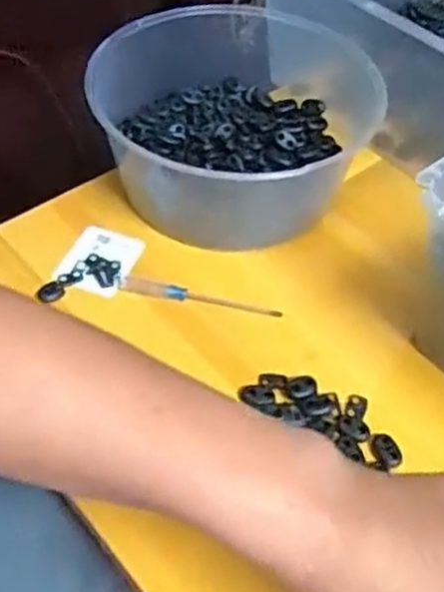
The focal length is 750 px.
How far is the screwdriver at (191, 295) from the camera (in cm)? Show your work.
Edge pixels: (120, 283), (282, 314)
True span across the view ≈ 11.9 cm
Span in the image = √((282 - 120)² + (314 - 283)²) = 165 px
Depth = focal length · true span / span in the image = 750 · 11.9 / 165 = 54.1 cm
